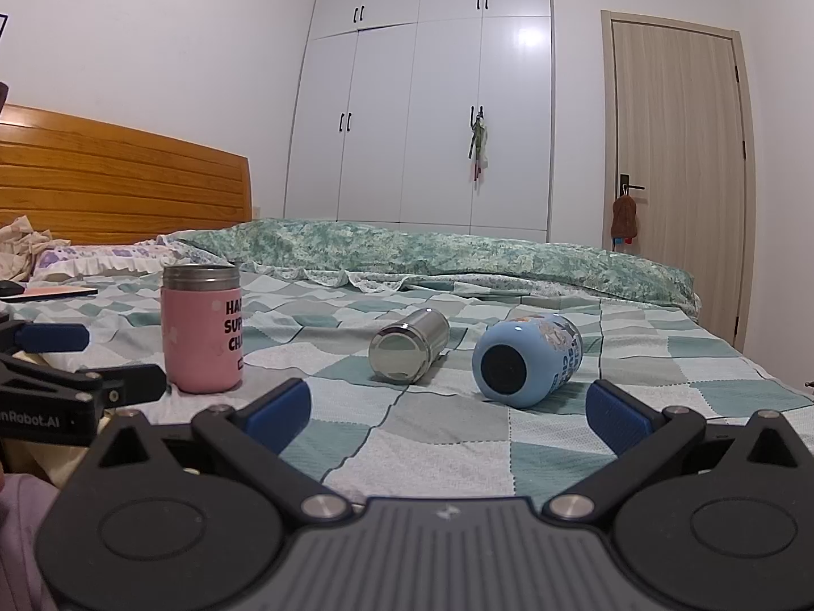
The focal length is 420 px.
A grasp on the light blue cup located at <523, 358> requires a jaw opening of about 7.7cm.
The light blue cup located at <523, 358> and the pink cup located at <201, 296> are 28.6cm apart.
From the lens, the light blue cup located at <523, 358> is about 35.8cm away.
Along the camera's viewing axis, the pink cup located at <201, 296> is 32.1cm out.
